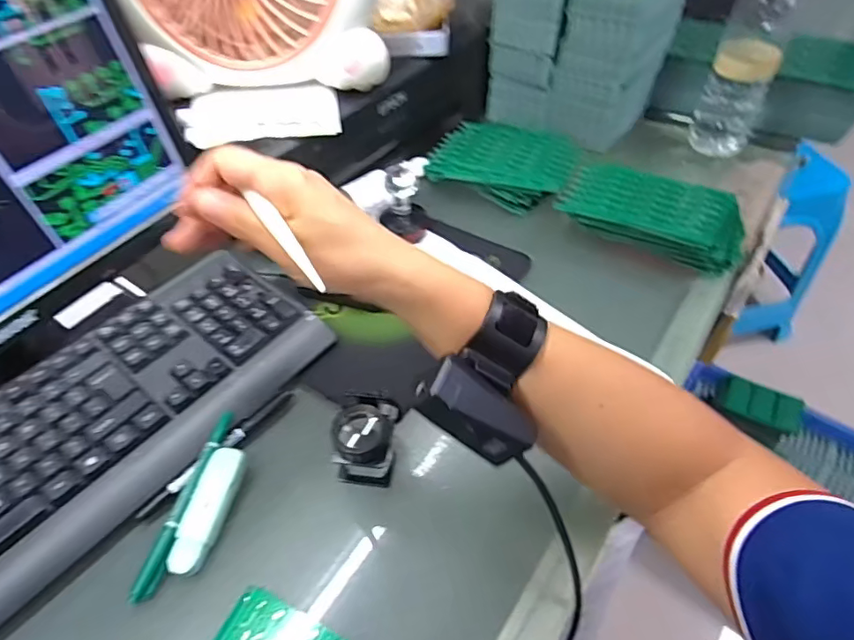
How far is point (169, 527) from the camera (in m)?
0.381
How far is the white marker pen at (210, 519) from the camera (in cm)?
37.9
